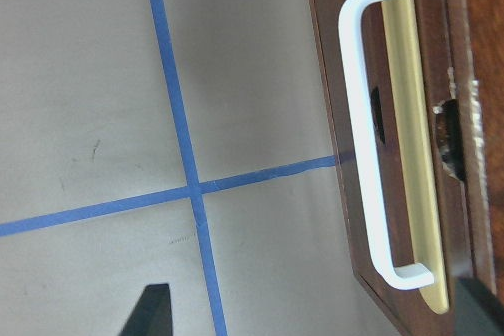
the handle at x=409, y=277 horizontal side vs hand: right
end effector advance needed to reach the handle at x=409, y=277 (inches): 4
